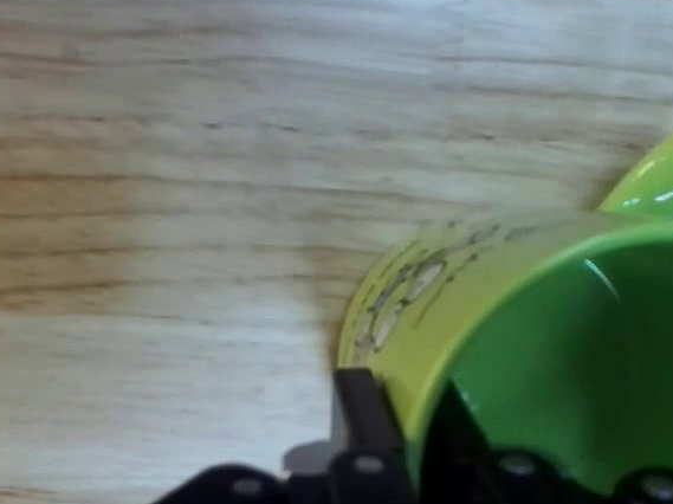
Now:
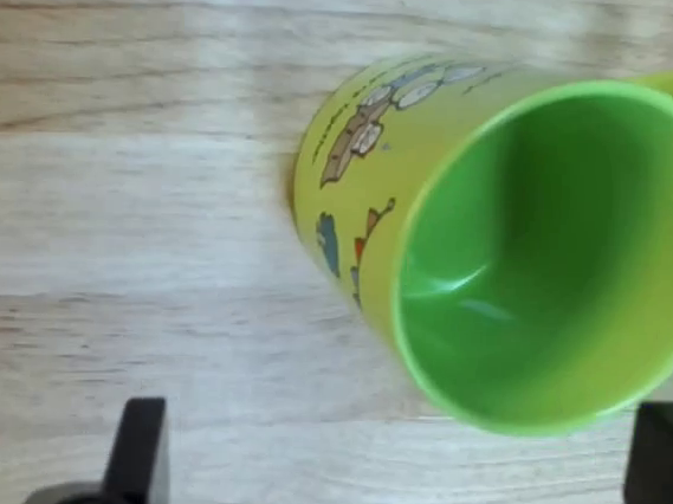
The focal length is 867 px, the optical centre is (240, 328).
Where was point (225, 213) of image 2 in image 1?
[178, 406]
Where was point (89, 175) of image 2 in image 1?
[23, 358]
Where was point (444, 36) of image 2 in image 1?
[439, 216]
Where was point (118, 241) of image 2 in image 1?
[56, 432]
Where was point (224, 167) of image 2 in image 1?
[177, 355]
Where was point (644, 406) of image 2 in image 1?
on the gripper
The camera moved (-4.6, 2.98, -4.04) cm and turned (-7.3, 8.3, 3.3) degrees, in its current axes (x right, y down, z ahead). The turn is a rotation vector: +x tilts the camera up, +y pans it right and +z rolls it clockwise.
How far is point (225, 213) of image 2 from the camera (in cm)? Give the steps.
In image 1: (178, 406)
Lens distortion: small
Without the rotation = (178, 406) rotated by (7.3, -8.3, -3.3) degrees = (51, 303)
Shift in x = 51 - 225 = -174 px
Pixels from centre = 51 - 240 = -189 px
Depth = (focal length · move right - pixels from centre · move ahead) / shift = (867 · (-4.6) - (-189) · (-4.04)) / (-174) = (-3988.2 - 763.56) / (-174) = -4751.76 / (-174) = 27.3 cm
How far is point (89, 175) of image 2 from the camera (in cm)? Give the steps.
In image 1: (23, 358)
Lens distortion: small
Without the rotation = (23, 358) rotated by (7.3, -8.3, -3.3) degrees = (-118, 263)
Shift in x = -118 - 89 = -207 px
Pixels from centre = -118 - 240 = -358 px
Depth = (focal length · move right - pixels from centre · move ahead) / shift = (867 · (-4.6) - (-358) · (-4.04)) / (-207) = (-3988.2 - 1446.32) / (-207) = -5434.52 / (-207) = 26.3 cm
